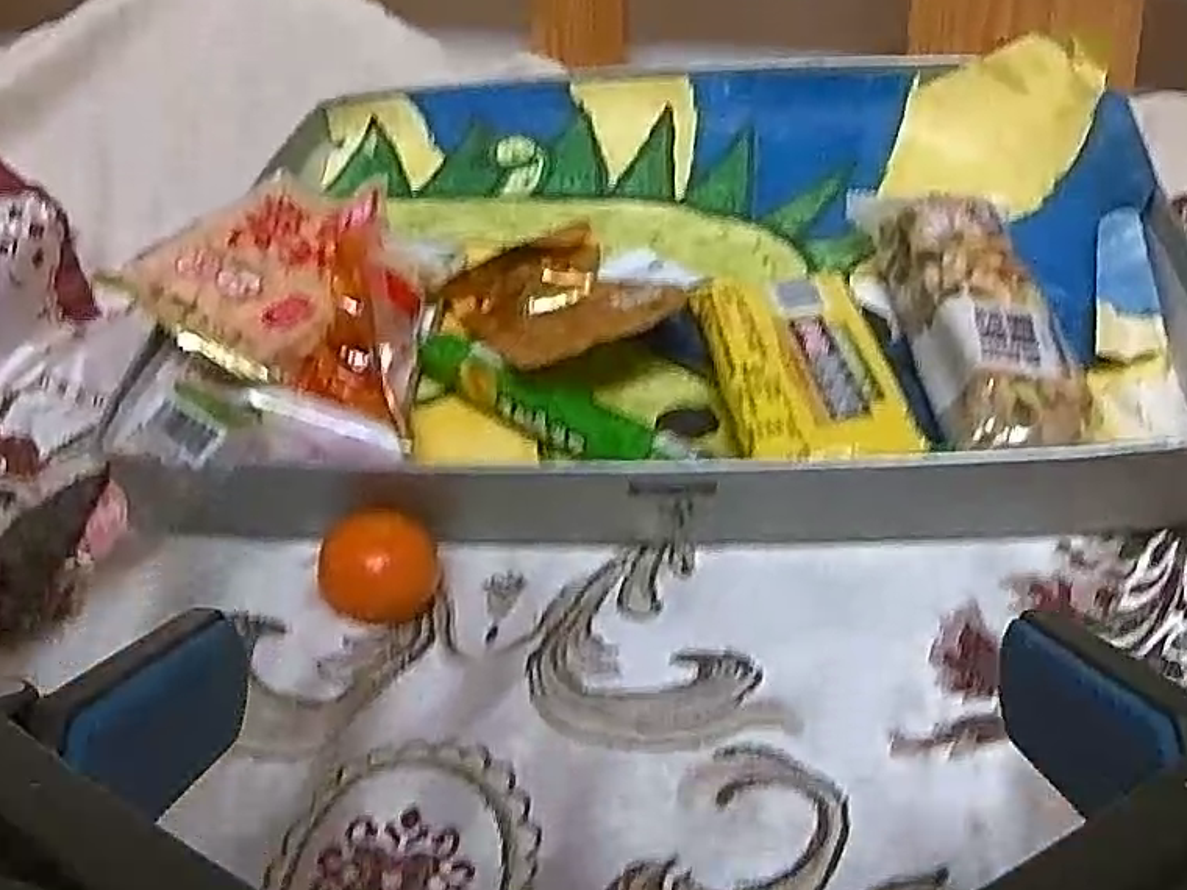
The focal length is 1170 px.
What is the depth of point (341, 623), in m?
0.306
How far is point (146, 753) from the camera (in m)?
0.103
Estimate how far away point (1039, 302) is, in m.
0.346
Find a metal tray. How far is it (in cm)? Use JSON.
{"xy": [978, 498], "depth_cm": 30.6}
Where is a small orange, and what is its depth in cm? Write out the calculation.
Pixel: (378, 569)
Endpoints: (317, 566), (439, 566)
Apparent span = 439 - 317 = 122 px
Actual span ≈ 3.4 cm
Distance from the camera = focal length × actual span / apparent span = 1170 × 3.4 / 122 = 32.6 cm
